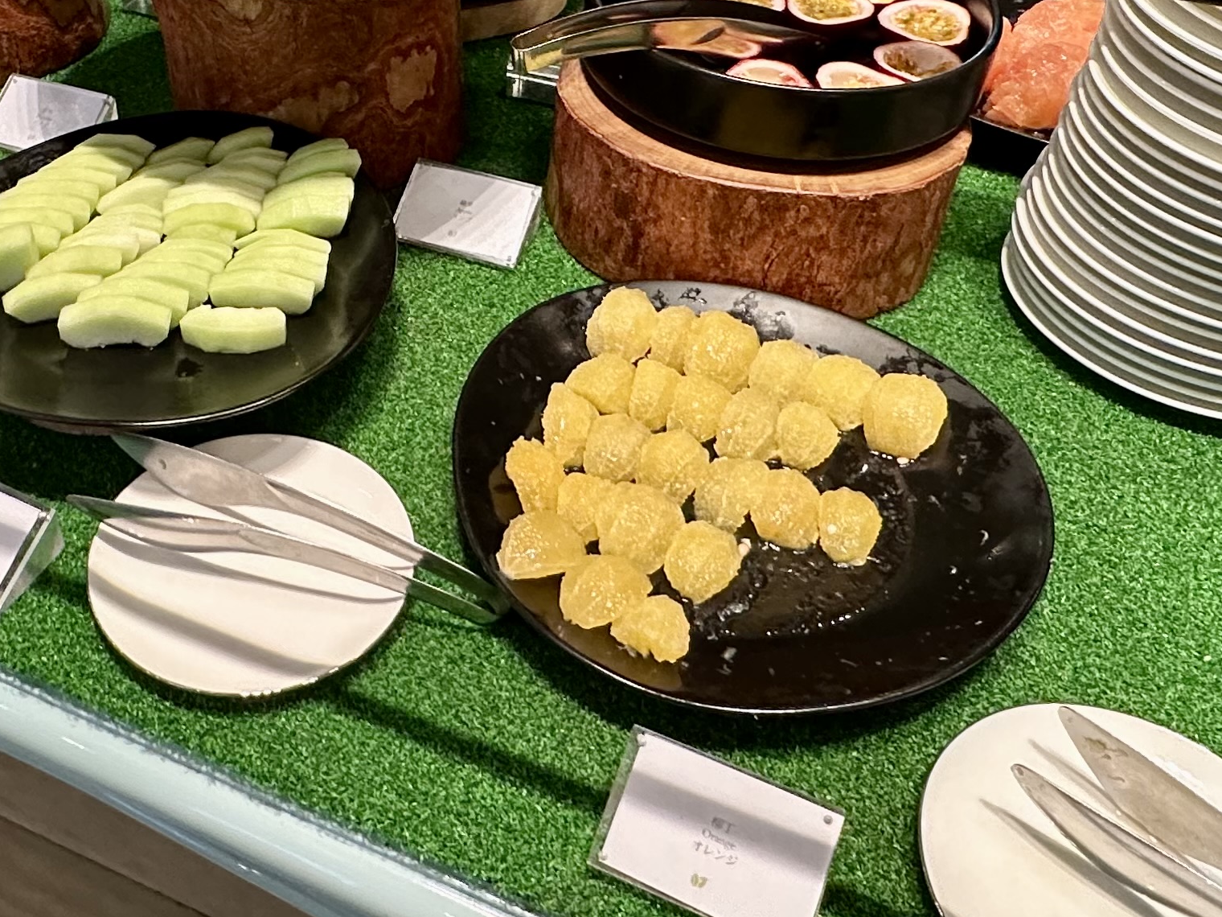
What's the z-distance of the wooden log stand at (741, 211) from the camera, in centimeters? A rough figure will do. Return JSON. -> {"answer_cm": 84}
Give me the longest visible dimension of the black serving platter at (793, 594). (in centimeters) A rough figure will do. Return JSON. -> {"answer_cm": 29}
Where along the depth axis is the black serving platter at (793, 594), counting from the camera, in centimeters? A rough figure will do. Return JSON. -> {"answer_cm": 73}
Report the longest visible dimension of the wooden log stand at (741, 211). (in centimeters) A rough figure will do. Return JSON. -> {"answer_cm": 22}
